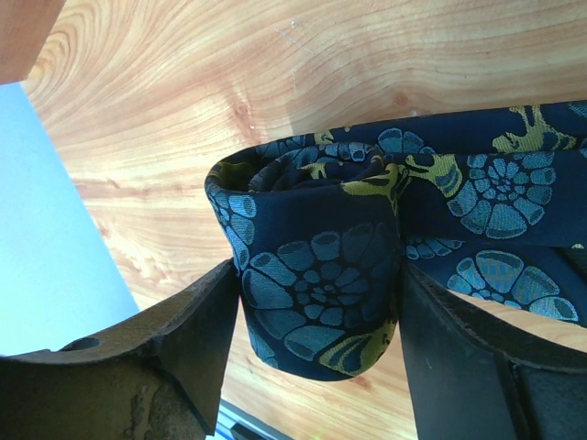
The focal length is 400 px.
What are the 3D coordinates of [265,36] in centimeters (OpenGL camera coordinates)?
(-1.2, 8.1, -17.5)

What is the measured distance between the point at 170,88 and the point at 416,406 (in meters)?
0.215

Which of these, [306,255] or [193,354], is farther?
[306,255]

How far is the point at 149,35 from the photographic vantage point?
9.17 inches

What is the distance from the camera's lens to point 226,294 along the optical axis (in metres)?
0.128

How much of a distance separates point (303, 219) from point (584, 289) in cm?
9.4

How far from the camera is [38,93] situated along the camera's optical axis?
1.299 feet

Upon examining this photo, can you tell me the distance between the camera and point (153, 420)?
0.073 metres

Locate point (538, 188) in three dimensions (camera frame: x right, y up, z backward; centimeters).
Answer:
(7.4, 1.0, -11.3)

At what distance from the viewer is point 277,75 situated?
0.594 feet

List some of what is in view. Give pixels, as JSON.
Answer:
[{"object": "navy tie", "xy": [475, 197]}]

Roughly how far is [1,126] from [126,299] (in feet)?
0.837

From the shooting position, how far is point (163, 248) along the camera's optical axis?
0.362 metres

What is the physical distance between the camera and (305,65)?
16.8 centimetres

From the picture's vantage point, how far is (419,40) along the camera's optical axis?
0.131 meters

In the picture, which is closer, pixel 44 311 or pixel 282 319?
pixel 282 319

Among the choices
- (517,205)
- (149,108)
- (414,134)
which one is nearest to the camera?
(517,205)
